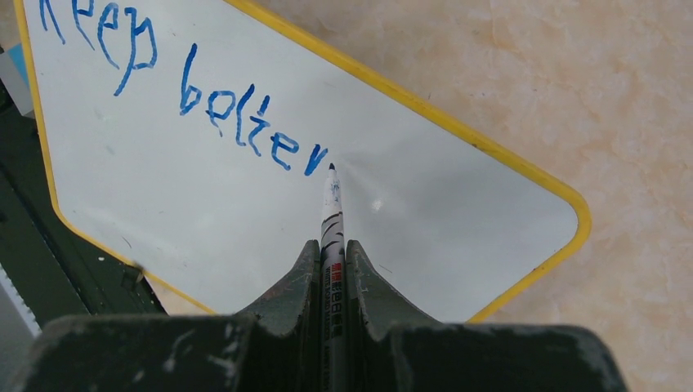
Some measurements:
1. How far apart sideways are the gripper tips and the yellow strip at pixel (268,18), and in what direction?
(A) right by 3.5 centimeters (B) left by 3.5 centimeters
(B) left by 3.5 centimeters
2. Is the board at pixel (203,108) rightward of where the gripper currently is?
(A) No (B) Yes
(A) No
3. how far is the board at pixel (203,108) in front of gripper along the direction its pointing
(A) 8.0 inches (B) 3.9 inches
(B) 3.9 inches
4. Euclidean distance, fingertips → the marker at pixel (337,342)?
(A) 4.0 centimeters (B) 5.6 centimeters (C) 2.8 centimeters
(B) 5.6 centimeters
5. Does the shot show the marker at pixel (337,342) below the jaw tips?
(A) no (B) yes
(B) yes
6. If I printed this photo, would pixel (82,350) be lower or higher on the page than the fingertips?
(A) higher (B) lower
(B) lower
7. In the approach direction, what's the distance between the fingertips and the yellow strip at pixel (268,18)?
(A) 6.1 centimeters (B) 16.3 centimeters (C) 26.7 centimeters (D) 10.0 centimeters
(D) 10.0 centimeters
